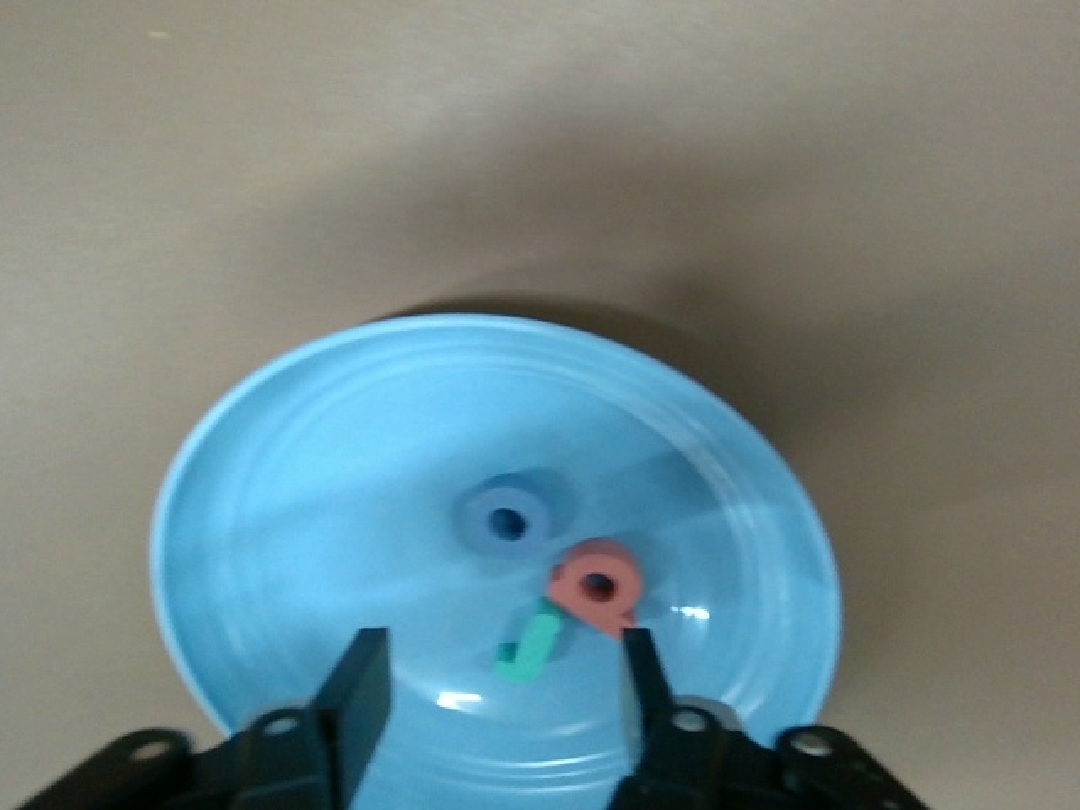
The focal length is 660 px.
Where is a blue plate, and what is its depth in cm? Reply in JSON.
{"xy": [316, 518], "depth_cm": 19.8}
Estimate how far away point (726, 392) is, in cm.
17.8
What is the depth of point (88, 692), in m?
0.247
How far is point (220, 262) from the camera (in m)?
0.176
